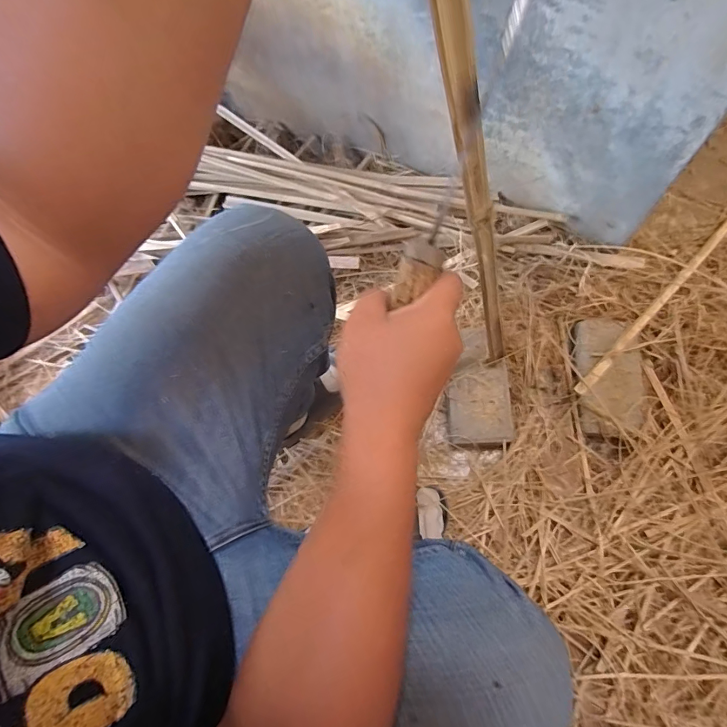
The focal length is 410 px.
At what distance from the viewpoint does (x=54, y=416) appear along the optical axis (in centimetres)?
40.1

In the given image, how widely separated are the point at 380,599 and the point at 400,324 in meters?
0.173

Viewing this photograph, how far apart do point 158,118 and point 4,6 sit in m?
0.067

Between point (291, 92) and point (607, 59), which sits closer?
point (607, 59)

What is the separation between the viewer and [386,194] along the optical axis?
2.725ft

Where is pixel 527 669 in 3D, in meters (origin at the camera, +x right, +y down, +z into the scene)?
(0.114, 0.211, 0.266)

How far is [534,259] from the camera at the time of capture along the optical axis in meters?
0.771

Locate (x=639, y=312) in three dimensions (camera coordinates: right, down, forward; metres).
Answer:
(0.496, -0.091, 0.699)

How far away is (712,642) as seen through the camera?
0.529 m

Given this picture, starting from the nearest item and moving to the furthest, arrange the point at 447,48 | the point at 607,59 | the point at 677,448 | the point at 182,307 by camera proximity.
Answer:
the point at 447,48 < the point at 182,307 < the point at 607,59 < the point at 677,448

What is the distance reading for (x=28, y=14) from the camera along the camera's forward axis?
20.2 cm

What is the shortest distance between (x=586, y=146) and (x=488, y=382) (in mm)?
398

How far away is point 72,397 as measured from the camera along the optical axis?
0.400 meters

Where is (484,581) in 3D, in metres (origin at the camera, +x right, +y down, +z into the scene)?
(0.099, 0.177, 0.319)

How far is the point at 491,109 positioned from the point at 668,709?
93.6 cm

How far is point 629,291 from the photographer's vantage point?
720 millimetres

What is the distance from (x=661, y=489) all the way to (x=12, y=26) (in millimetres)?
811

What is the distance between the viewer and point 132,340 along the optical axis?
38.8 centimetres

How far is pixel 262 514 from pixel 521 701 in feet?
0.875

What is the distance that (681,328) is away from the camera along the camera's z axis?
661mm

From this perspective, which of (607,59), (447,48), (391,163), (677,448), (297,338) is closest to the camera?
(447,48)

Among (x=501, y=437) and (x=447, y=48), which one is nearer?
(x=447, y=48)

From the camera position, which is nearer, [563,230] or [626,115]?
[626,115]
